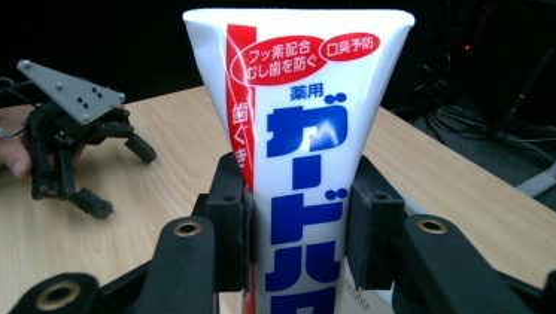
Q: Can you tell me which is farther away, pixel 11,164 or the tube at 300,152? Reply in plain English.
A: The farther one is pixel 11,164.
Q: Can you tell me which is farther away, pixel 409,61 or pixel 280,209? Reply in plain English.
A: The farther one is pixel 409,61.
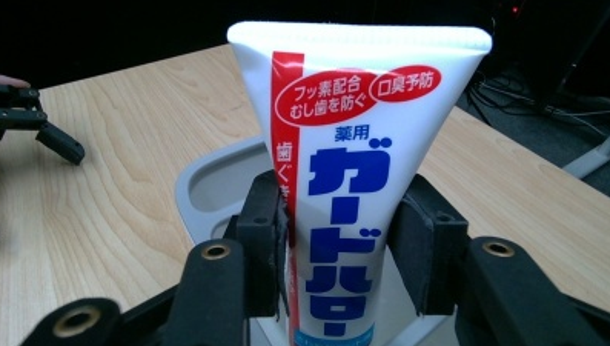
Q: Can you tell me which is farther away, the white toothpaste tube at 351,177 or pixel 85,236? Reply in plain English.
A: The farther one is pixel 85,236.
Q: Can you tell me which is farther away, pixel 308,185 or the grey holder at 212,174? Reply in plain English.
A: The farther one is the grey holder at 212,174.
